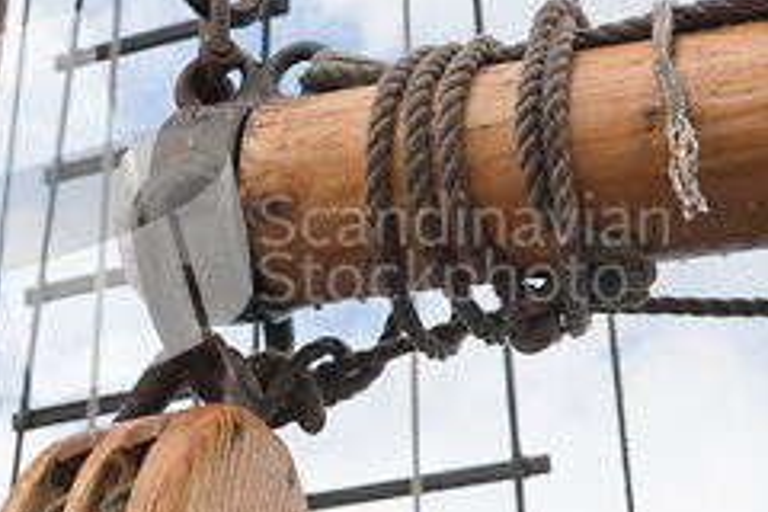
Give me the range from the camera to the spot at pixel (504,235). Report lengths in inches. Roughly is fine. I'd estimate 56in.
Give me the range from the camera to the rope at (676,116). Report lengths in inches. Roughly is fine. I'd estimate 54in.
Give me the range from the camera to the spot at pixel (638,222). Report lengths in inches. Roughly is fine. I'd estimate 55in.
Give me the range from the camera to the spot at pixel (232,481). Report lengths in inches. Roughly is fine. I'd estimate 50in.
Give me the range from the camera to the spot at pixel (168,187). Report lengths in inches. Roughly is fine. I'd estimate 57in.
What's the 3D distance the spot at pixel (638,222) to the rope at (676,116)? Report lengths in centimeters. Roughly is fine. Close to 7cm.
